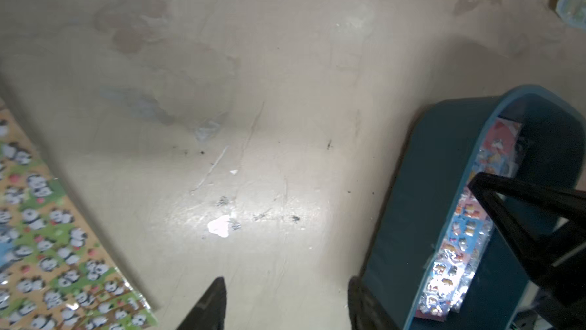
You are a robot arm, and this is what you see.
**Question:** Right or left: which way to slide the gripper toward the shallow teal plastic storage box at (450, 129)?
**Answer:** That's right.

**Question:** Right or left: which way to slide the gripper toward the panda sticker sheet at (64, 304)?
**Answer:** That's left.

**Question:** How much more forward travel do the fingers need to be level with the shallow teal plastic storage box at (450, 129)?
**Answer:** About 10 cm.

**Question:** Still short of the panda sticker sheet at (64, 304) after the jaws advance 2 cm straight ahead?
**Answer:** yes

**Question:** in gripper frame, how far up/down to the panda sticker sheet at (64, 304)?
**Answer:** The up/down move of the end effector in its own frame that lines it up with the panda sticker sheet at (64, 304) is 6 cm down.

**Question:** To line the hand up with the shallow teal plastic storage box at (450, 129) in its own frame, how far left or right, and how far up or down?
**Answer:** Go 13 cm to the right and 3 cm up.

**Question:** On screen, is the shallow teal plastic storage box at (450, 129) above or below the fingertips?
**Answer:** The shallow teal plastic storage box at (450, 129) appears above the fingertips in the camera image.

